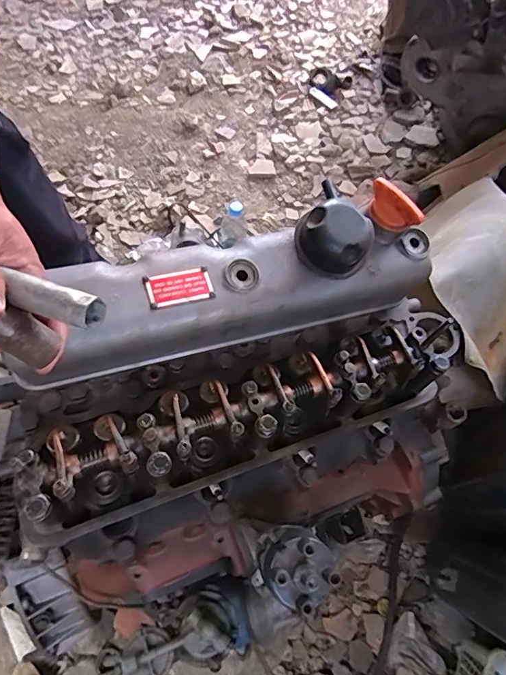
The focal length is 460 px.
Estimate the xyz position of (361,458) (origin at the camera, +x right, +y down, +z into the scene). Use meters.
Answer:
(0.147, 0.164, 0.626)

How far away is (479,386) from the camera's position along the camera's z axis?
2.948 ft

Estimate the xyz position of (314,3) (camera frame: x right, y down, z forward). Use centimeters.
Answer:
(25.4, -136.6, 190.9)

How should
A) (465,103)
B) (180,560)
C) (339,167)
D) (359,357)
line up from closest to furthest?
(359,357), (180,560), (465,103), (339,167)

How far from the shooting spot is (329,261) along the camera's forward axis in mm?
486

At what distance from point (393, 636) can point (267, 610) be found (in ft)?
1.334

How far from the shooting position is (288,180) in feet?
4.892

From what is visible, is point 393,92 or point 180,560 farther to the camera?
point 393,92

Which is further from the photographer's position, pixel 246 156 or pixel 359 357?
pixel 246 156

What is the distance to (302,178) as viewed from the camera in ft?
4.905

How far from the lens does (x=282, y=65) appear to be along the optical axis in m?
1.736

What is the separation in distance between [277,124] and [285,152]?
0.453 ft

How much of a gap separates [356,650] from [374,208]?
878 mm

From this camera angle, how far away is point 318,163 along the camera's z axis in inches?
59.55

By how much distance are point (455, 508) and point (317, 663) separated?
1.394ft

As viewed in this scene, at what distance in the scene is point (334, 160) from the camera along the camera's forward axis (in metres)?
1.523

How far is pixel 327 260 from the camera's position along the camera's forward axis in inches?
19.16

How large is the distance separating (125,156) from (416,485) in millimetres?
1299

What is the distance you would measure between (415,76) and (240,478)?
135.8 centimetres

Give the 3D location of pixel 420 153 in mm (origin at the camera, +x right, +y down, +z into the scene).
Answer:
(561, -615, 1553)

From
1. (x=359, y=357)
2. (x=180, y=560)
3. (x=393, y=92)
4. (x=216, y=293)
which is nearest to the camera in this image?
(x=216, y=293)

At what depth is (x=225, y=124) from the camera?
157.0 centimetres

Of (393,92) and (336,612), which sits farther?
(393,92)
